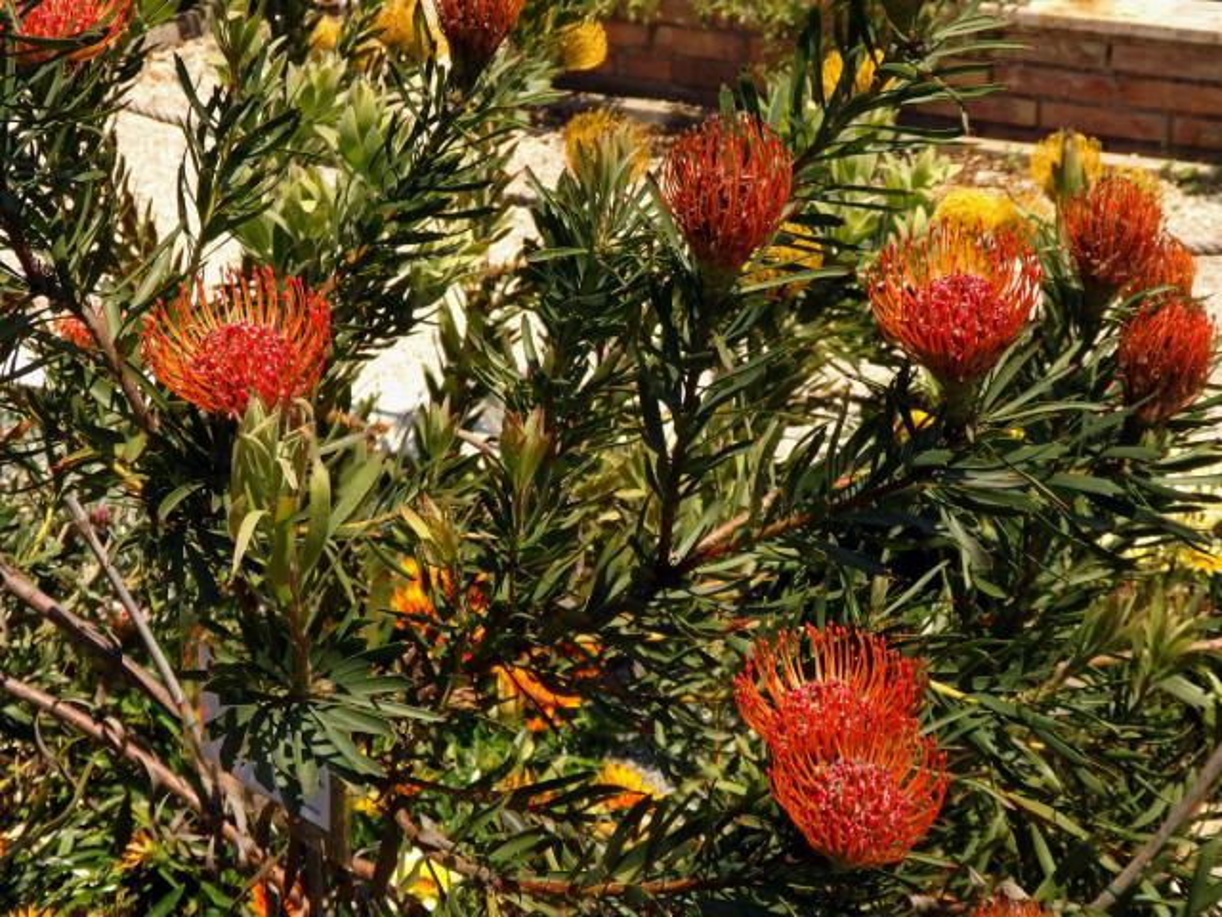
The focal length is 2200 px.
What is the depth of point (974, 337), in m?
1.069
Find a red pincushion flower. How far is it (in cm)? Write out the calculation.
Pixel: (825, 686)
Edges: (736, 696), (925, 679)
Apparent size = sqrt((925 - 736)**2 + (696 - 679)**2) = 190 px
Real size ~ 9.3 cm
Depth = focal length * real size / apparent size = 2200 * 9.3 / 190 = 107.7 cm
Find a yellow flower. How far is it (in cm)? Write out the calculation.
Pixel: (980, 211)
Edges: (938, 205), (1022, 216)
Apparent size = sqrt((1022 - 938)**2 + (216 - 205)**2) = 85 px
Real size ~ 6.3 cm
Depth = focal length * real size / apparent size = 2200 * 6.3 / 85 = 163.1 cm
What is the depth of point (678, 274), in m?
1.097
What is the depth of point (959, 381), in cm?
107.9
